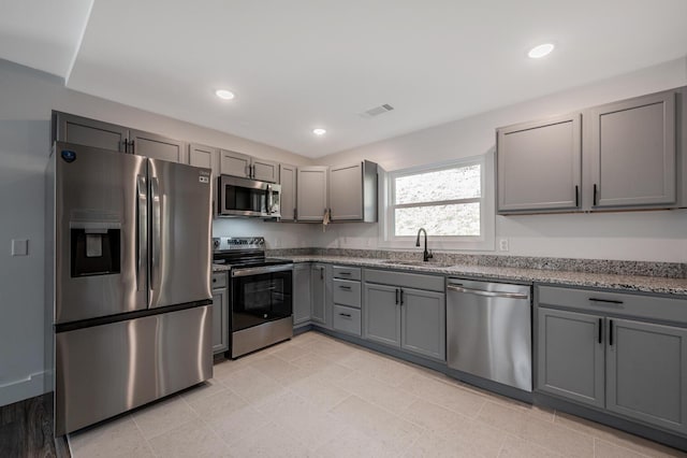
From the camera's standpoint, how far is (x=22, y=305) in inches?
89.9

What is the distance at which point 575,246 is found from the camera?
8.34 ft

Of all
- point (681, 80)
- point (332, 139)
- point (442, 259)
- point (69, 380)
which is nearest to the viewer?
point (69, 380)

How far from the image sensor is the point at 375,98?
9.15ft

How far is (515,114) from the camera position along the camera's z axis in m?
2.88

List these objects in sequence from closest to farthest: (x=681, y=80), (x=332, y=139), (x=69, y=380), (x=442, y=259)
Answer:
(x=69, y=380), (x=681, y=80), (x=442, y=259), (x=332, y=139)

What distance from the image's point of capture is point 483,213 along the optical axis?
3.12 metres

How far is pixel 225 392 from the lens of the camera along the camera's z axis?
2.38 m

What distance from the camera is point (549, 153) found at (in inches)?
96.4

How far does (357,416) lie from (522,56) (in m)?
2.80

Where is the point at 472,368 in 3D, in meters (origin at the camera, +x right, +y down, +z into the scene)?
(1.08, 1.16, 2.48)

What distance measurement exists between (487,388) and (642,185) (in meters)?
1.90

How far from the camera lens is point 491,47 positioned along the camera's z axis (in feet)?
6.63

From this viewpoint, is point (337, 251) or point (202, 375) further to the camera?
point (337, 251)

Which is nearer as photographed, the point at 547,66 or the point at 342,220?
the point at 547,66

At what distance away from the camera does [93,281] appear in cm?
192

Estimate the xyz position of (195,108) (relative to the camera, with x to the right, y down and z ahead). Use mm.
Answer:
(-1481, -1212, 2980)

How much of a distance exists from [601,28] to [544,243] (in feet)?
5.35

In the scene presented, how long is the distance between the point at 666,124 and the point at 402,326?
250 centimetres

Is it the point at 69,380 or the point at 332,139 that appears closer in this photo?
the point at 69,380

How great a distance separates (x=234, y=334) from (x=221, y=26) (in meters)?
2.59

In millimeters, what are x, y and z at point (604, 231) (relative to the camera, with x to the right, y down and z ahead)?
(2135, 22, 2426)

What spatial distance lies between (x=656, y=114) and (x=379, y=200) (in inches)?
102
